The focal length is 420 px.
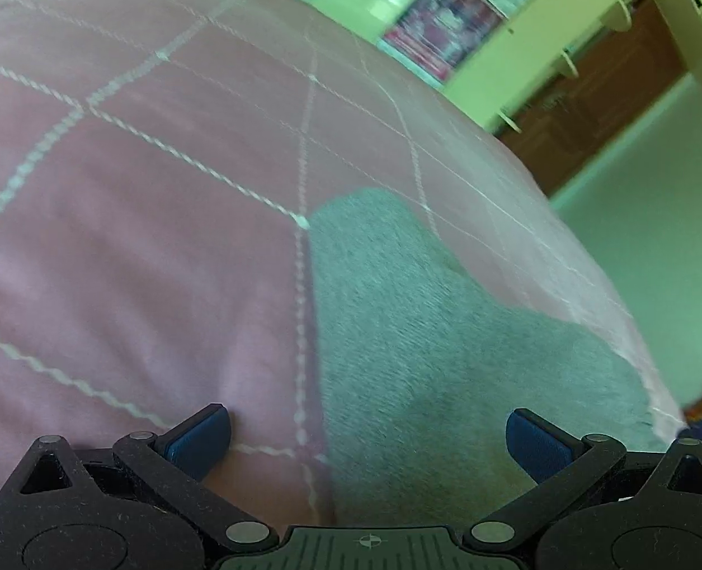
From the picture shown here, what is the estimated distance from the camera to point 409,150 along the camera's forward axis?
0.486 metres

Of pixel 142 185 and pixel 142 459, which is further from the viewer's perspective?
pixel 142 185

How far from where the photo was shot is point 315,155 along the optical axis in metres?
0.320

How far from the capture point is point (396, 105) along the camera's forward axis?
61.5cm

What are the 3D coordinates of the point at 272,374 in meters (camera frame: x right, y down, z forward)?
(-0.030, 0.033, 0.153)

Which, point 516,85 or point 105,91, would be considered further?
point 516,85

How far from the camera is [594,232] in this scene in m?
2.582

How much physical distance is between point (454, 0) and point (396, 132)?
148.0cm

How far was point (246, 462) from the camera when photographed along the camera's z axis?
4.82 inches

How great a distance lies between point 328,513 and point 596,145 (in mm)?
3186

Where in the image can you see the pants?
(426,361)

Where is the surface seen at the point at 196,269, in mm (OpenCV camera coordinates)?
(-62, -7, 162)

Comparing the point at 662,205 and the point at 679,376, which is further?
the point at 662,205

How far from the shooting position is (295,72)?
42.2 cm

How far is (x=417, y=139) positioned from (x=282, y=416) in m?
0.474

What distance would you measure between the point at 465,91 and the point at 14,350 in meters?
2.063

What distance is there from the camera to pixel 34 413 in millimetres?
86

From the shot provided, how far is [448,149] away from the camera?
0.624 m
